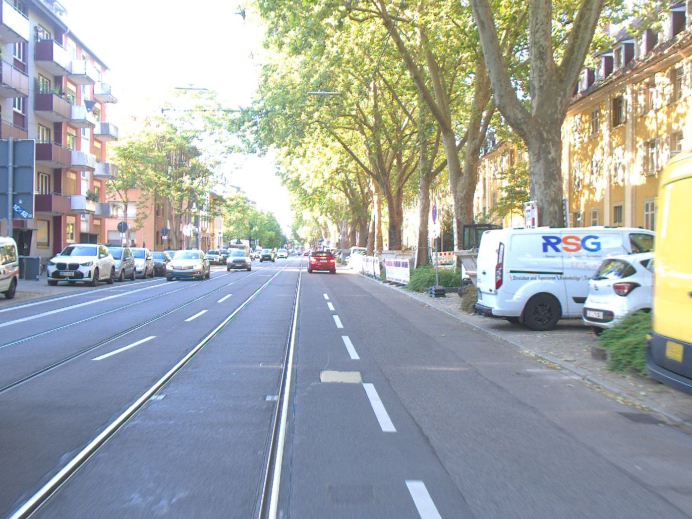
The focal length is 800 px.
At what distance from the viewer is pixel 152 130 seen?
72.4 meters

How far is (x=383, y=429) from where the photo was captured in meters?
6.87

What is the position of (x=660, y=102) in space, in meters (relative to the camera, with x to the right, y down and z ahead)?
(15.32, -7.32, 39.45)

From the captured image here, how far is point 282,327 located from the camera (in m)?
15.4

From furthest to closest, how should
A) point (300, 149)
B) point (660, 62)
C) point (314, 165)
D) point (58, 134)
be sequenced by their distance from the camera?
1. point (314, 165)
2. point (300, 149)
3. point (58, 134)
4. point (660, 62)

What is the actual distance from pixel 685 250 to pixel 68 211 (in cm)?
4617

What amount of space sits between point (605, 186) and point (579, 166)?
447 cm

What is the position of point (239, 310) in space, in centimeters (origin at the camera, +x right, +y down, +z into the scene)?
(-267, 121, 1993)

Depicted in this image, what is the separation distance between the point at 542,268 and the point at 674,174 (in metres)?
8.28

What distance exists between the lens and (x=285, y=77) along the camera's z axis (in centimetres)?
4867

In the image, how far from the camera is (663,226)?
8040 mm

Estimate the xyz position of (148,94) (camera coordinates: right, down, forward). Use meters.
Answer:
(-18.59, -14.80, 74.83)

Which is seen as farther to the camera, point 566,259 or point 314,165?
point 314,165

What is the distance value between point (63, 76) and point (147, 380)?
4499 centimetres

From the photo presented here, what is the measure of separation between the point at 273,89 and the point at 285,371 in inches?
1644

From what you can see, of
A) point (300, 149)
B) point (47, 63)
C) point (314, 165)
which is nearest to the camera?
point (47, 63)

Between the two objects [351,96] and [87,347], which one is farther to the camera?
[351,96]

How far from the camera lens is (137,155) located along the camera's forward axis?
69854 mm

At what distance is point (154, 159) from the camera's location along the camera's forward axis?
71816 millimetres

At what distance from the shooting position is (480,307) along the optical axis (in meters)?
16.7

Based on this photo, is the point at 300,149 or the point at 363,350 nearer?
the point at 363,350

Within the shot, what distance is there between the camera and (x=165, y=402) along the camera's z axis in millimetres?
7774

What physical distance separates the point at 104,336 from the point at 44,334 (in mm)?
1201
